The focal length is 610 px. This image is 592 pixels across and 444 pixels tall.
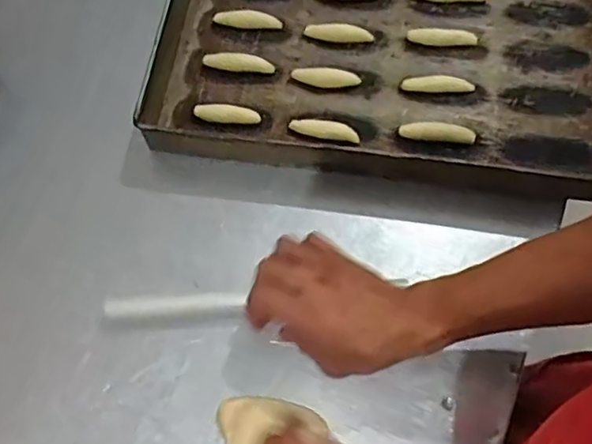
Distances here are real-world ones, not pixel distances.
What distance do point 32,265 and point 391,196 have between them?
1.232 ft

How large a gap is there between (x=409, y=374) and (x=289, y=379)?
0.355 ft

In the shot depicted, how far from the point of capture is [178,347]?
0.557 m

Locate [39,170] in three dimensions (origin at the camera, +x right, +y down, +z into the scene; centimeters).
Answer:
(-27.3, -5.5, 63.4)

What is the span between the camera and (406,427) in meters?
0.536

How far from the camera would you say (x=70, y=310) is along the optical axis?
0.582 meters

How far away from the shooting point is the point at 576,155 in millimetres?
634

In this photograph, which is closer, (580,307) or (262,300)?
(580,307)

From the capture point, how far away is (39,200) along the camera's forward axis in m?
0.624

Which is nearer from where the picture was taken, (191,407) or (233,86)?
(191,407)

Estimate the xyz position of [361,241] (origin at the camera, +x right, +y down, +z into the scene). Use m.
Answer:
(0.064, 0.019, 0.596)

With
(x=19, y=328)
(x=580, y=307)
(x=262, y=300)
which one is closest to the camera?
(x=580, y=307)

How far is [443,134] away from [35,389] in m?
0.472

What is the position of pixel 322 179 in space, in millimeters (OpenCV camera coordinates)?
(28, -44, 632)

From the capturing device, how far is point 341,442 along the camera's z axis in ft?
1.746

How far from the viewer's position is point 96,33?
697 millimetres

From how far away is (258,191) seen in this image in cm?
62.9

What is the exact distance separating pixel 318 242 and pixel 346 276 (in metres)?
0.051

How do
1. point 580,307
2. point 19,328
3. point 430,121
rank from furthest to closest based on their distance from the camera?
1. point 430,121
2. point 19,328
3. point 580,307

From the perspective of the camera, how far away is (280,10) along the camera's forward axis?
70.1cm

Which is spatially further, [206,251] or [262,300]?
[206,251]

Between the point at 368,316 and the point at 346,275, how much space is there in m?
0.039
